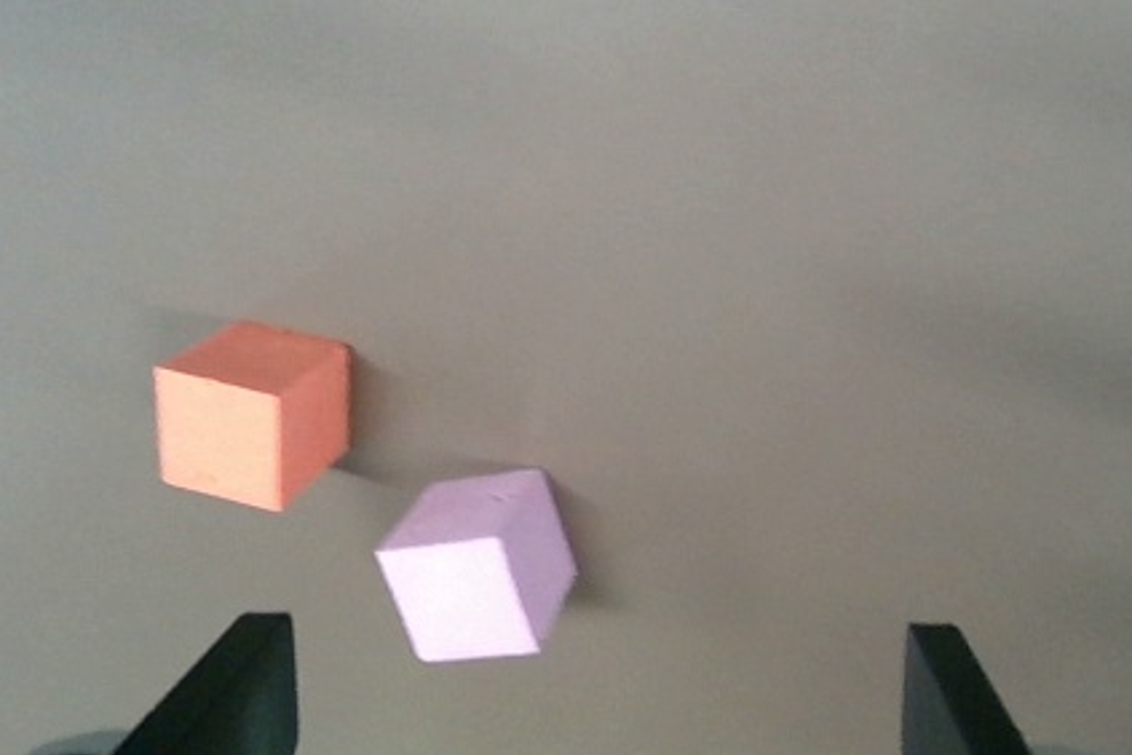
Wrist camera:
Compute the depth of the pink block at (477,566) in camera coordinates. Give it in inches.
Roughly 17.7in.
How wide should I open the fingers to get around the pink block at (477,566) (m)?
0.090m
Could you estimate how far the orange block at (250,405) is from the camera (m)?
Somewhere near 0.450m.
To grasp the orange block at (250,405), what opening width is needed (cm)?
Roughly 8.5cm.
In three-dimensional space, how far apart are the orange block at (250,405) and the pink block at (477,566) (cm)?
Around 12.1cm.
